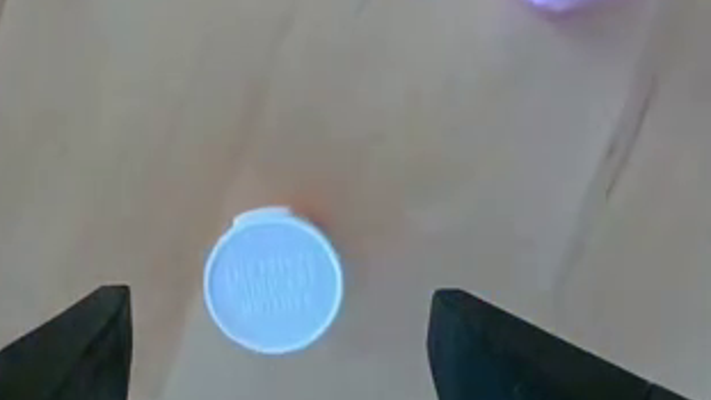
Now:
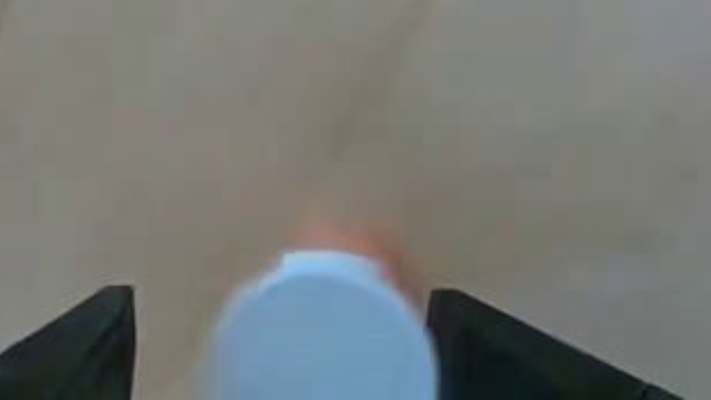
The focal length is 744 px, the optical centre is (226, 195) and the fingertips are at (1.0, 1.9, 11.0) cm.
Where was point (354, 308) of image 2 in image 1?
[289, 241]
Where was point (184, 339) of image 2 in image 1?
[169, 316]
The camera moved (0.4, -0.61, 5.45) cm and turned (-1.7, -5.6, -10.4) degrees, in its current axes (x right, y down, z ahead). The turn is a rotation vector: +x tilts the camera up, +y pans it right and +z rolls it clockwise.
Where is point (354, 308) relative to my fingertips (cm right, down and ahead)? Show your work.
Same point in image 1: (289, 241)
Lens distortion: small
With the camera's turn undone = (289, 241) rotated by (1.7, 5.6, 10.4) degrees = (355, 237)
Parallax in y = 237 - 308 = -71 px
Pixels from centre = 237 - 195 = 42 px
Depth = (focal length × move down - pixels from centre × move ahead) / parallax = (744 × (-0.61) - 42 × 5.45) / (-71) = (-453.84 - 228.9) / (-71) = -682.74 / (-71) = 9.6 cm
Right of the camera = (x - centre x) × depth / focal length = (354 - 226) × 9.6 / 744 = 1.7 cm
Down from the camera = (y - centre y) × depth / focal length = (308 - 195) × 9.6 / 744 = 1.5 cm
From the fingertips = (right, down, depth) - fingertips = (1.7, 1.5, 9.6) - (1.0, 1.9, 11.0) = (0.7, -0.4, -1.4) cm
If I closed now, would that point be between the fingertips? yes
